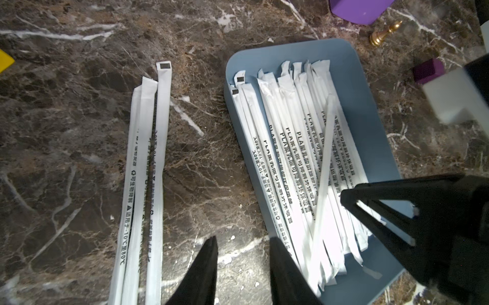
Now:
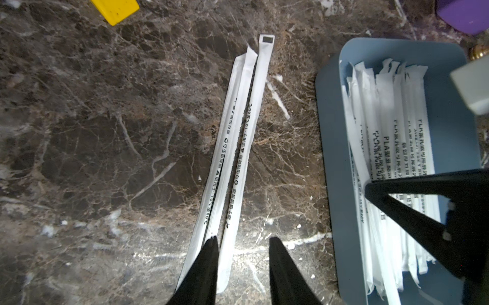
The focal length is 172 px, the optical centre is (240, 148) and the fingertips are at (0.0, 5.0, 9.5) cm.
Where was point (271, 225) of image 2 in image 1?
[202, 245]
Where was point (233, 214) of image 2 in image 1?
[154, 245]
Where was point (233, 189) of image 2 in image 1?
[150, 219]
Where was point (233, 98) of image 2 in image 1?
[136, 129]
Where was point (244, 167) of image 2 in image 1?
[158, 195]
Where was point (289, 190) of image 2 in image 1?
[216, 204]
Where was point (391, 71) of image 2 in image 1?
[295, 71]
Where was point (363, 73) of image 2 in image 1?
[258, 80]
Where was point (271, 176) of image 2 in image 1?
[193, 195]
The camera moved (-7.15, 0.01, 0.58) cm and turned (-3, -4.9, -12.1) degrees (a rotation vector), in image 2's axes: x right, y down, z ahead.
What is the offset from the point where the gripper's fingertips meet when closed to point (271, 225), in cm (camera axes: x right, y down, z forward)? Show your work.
Same point in image 1: (202, 245)
Lens distortion: small
With the camera's turn undone = (202, 245) rotated by (3, 4.9, 12.1) degrees = (200, 224)
Parallax in x = 200 - 271 = -71 px
Pixels from centre = 200 - 240 = -40 px
Depth = (focal length * move right - pixels from centre * move ahead) / parallax = (172 * (-7.15) - (-40) * 0.58) / (-71) = (-1229.8 - (-23.2)) / (-71) = -1206.6 / (-71) = 17.0 cm
Right of the camera ≈ 3.1 cm
Down from the camera ≈ 7.2 cm
From the fingertips = (right, down, depth) - fingertips = (3.1, 7.2, 17.0) - (0.0, 5.0, 9.5) = (3.1, 2.2, 7.5) cm
Would closing now pinch that exact spot? no
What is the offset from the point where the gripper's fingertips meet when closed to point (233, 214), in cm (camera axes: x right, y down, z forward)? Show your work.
Same point in image 1: (154, 245)
Lens distortion: small
With the camera's turn undone = (154, 245) rotated by (3, 4.9, 12.1) degrees = (157, 213)
Parallax in x = 157 - 233 = -76 px
Pixels from centre = 157 - 240 = -83 px
Depth = (focal length * move right - pixels from centre * move ahead) / parallax = (172 * (-7.15) - (-83) * 0.58) / (-76) = (-1229.8 - (-48.14)) / (-76) = -1181.66 / (-76) = 15.5 cm
Right of the camera ≈ -0.6 cm
Down from the camera ≈ 5.6 cm
From the fingertips = (right, down, depth) - fingertips = (-0.6, 5.6, 15.5) - (0.0, 5.0, 9.5) = (-0.6, 0.6, 6.0) cm
Would closing now pinch that exact spot? no
